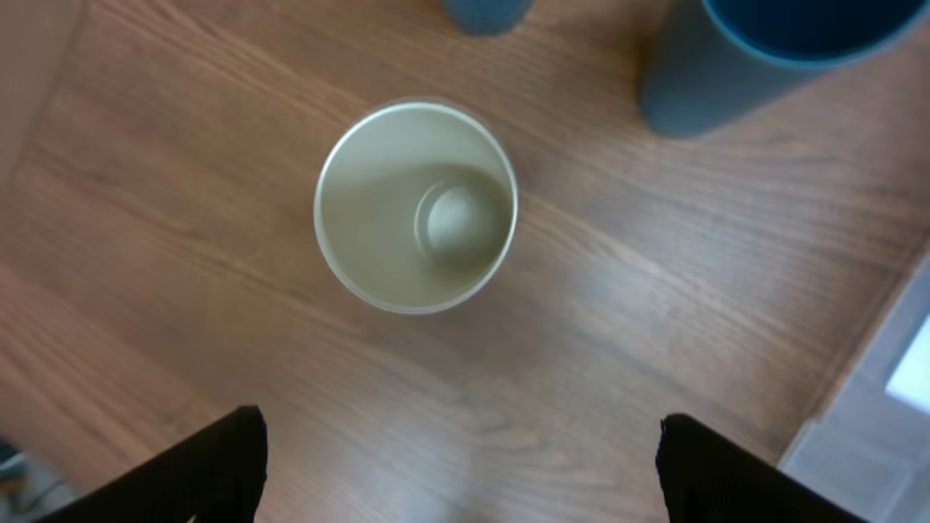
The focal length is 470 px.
1. by how far is the dark blue cup located at column 741, row 50 above or below the gripper axis in the wrist cam image
Roughly is fine.
Up by 3 in
2. How much more forward travel do the fingers need to be level with the dark blue cup located at column 741, row 50? Roughly is fine.
Approximately 5 in
3. Is the dark blue cup located at column 741, row 50 leftward or rightward of the gripper?
Right
